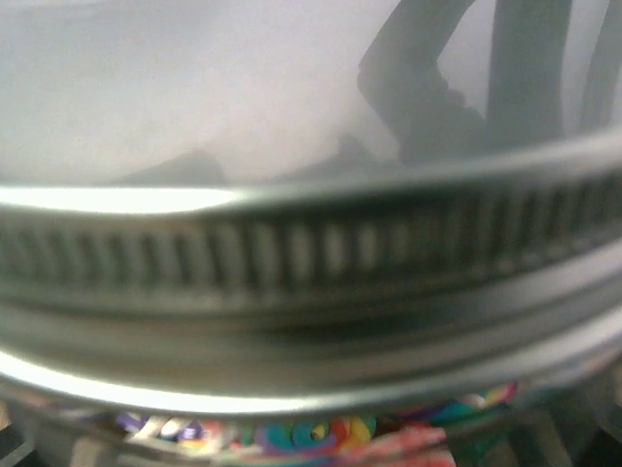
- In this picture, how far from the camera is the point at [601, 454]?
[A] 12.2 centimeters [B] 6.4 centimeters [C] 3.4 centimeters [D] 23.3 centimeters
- B
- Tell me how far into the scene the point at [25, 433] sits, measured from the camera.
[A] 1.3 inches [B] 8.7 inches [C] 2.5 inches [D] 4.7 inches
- C
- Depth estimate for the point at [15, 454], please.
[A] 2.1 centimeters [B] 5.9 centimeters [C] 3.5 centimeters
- B
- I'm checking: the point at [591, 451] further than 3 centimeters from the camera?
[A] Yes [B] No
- A
